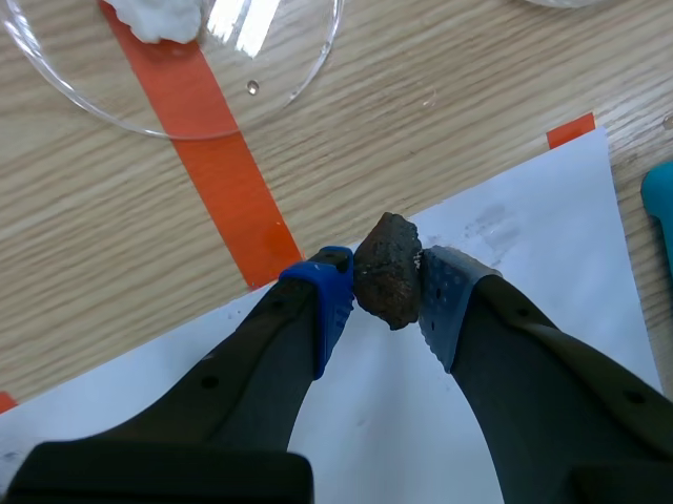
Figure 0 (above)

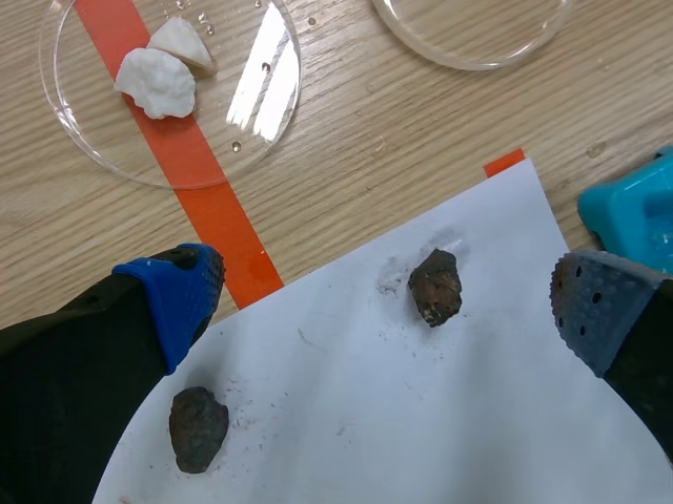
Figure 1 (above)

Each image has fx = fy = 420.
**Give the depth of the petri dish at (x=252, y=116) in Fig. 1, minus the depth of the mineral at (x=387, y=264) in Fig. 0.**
1.4in

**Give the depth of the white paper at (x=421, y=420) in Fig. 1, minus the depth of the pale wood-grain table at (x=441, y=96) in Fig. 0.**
1.4in

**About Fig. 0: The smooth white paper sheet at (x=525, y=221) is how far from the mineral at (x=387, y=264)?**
2.3in

